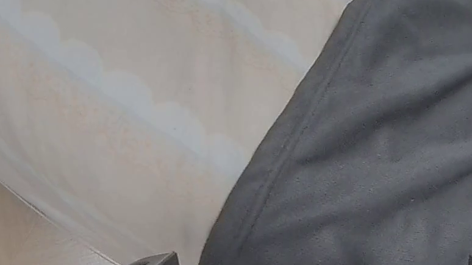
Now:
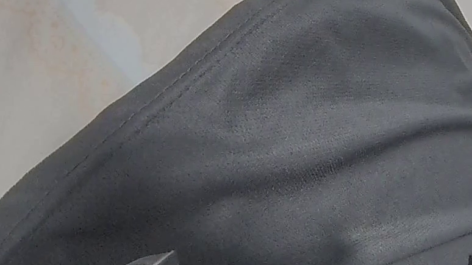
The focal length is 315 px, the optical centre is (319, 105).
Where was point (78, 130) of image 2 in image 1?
[285, 102]
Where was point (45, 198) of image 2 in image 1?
[283, 143]
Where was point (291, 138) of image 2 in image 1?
[403, 85]
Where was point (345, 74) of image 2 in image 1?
[418, 41]
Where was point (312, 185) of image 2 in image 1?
[424, 113]
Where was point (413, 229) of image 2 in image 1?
out of view
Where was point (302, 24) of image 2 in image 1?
[383, 13]
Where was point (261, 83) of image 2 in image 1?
[375, 54]
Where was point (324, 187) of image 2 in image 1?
[431, 114]
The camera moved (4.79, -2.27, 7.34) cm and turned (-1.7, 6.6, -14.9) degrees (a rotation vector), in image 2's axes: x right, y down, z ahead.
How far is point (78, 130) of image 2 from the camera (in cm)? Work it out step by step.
Match in image 1: (285, 102)
Lens distortion: too large to triangulate
Depth by eye: about 9.4 cm
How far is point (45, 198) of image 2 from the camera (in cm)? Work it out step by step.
Match in image 1: (283, 143)
Lens distortion: too large to triangulate
Depth by eye: about 7.8 cm
